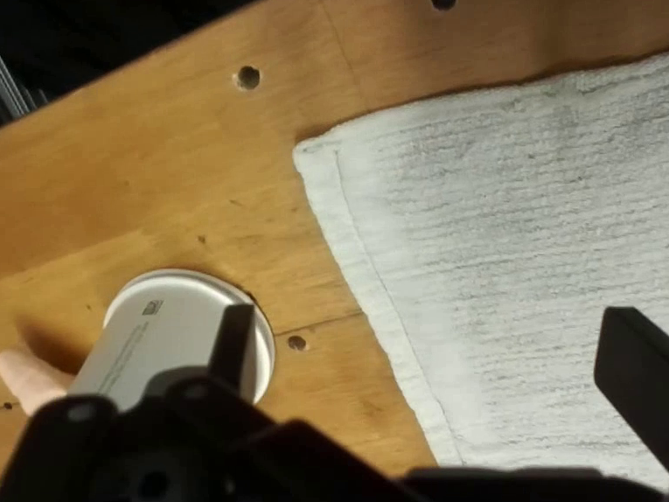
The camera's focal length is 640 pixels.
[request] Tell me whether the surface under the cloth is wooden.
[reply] Yes, the surface is wooden.
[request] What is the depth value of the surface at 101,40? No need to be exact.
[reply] 110 centimeters or so.
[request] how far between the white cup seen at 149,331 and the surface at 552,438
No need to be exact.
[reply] Somewhere around 20 centimeters.
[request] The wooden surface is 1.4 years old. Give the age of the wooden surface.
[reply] 1.4 years
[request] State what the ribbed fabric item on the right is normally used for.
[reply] It looks like a cloth towel, which is normally used for wiping or drying things.
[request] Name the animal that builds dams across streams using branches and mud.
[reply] The beaver builds dams from branches and mud.
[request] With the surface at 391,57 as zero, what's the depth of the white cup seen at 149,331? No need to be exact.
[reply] About 4 centimeters further away.
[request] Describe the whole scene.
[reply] A wooden surface with a few dark round holes or knots is seen from above. A white ribbed cloth lies on the right, and a white cup-like object with a round rim is at the lower left beside what looks like a fingertip. Dark gripper parts show along the bottom and right edges.
